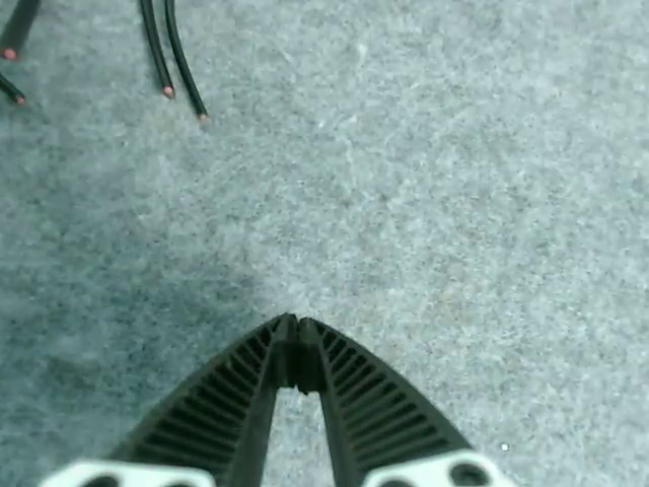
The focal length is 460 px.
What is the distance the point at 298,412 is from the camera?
14.4 cm

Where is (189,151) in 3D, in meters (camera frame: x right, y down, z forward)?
(-0.050, -0.031, 0.155)

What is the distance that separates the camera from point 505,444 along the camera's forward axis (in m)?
0.155

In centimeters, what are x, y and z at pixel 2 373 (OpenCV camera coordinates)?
(-9.5, 3.7, 13.0)

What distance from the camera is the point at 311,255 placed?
0.508ft

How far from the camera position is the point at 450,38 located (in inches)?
7.43

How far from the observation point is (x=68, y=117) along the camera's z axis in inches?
5.91

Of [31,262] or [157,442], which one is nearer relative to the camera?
[157,442]

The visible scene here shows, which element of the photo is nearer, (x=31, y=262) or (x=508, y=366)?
(x=31, y=262)

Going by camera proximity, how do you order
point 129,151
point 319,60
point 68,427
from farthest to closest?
point 319,60 → point 129,151 → point 68,427

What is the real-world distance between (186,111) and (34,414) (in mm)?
104

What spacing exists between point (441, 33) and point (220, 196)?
0.372 feet

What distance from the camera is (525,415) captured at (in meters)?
0.159

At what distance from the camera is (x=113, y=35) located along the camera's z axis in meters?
0.159

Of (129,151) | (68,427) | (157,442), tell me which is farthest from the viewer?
(129,151)

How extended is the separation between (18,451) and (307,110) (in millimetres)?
139

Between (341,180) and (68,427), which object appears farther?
(341,180)

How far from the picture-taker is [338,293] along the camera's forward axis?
6.06 inches

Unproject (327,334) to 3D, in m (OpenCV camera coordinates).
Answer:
(-0.002, 0.023, 0.116)

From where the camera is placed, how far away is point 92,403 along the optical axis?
0.133 meters

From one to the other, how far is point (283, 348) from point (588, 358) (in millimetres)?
120

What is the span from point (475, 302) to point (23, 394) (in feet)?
0.473
